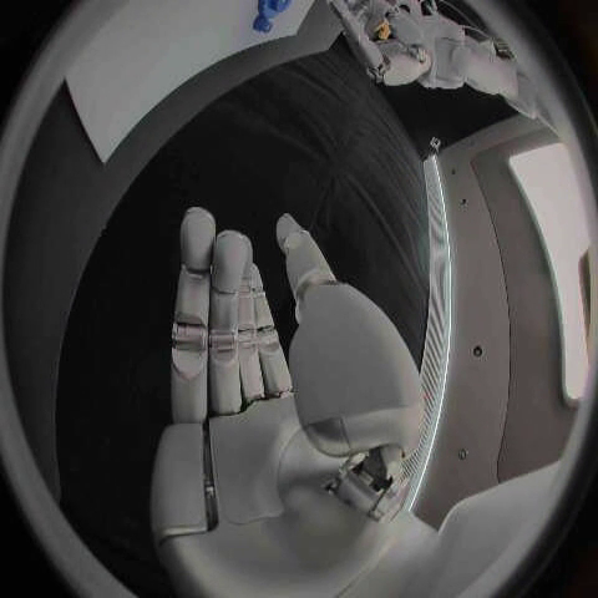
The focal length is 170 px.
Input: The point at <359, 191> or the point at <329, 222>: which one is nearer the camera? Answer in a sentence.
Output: Between the point at <359, 191> and the point at <329, 222>, the one more in the foreground is the point at <329, 222>.
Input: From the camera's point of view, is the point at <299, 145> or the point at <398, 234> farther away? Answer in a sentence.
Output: Comparing how far the point at <398, 234> and the point at <299, 145> are from the camera, the farther is the point at <398, 234>.
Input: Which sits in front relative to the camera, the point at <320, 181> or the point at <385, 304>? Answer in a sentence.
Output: Measured from the camera, the closer of the point at <320, 181> and the point at <385, 304> is the point at <320, 181>.
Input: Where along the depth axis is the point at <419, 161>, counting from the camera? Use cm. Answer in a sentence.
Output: The distance between the lens and the point at <419, 161> is 192.3 cm.
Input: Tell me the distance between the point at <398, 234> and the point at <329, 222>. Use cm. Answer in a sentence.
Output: A string stretched from the point at <398, 234> to the point at <329, 222> would measure 74.7 cm.
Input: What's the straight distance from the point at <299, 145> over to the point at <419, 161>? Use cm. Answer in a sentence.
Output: distance from the point at <299, 145> to the point at <419, 161> is roughly 260.5 cm
